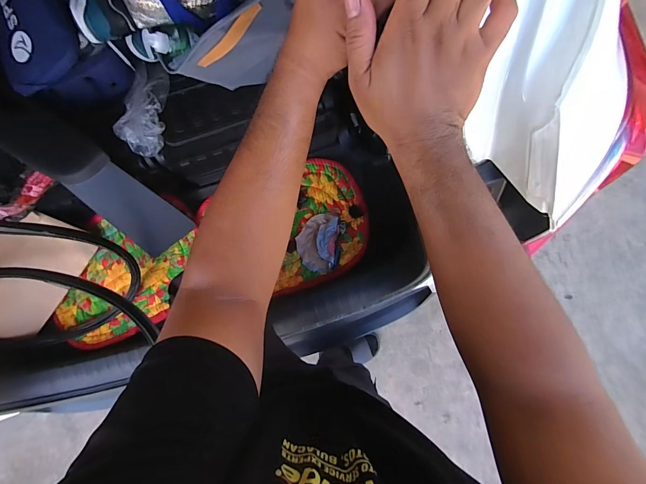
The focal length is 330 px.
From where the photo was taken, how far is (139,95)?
31.54 inches

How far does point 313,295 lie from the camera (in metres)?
0.825

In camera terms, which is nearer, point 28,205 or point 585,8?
point 585,8

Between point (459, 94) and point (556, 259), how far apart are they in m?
1.610

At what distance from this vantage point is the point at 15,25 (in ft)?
2.420

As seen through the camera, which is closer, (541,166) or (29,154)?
(541,166)

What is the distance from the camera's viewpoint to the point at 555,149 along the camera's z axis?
296 millimetres

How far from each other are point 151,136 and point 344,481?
0.837 meters

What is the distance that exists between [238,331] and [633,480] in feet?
0.992

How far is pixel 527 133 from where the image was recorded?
0.308 meters

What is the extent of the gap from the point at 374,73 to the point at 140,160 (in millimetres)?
787

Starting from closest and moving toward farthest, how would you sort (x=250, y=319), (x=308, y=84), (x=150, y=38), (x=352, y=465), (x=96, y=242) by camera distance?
(x=352, y=465)
(x=308, y=84)
(x=250, y=319)
(x=150, y=38)
(x=96, y=242)

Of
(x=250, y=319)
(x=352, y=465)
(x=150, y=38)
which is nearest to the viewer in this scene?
(x=352, y=465)

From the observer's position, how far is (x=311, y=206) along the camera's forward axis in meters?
0.938

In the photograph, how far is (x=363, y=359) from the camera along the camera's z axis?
1448mm

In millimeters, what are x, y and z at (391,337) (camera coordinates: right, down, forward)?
(317, 440, 1513)

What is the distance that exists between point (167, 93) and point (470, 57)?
31.20 inches

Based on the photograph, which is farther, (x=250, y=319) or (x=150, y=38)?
(x=150, y=38)

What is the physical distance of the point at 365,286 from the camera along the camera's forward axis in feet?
2.723

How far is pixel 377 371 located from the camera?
4.969 ft

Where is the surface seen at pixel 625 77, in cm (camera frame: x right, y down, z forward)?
(32.0, -17.4, 34.7)

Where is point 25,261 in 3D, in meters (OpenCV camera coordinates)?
(-0.824, 0.053, 0.907)

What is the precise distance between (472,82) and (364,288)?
622mm
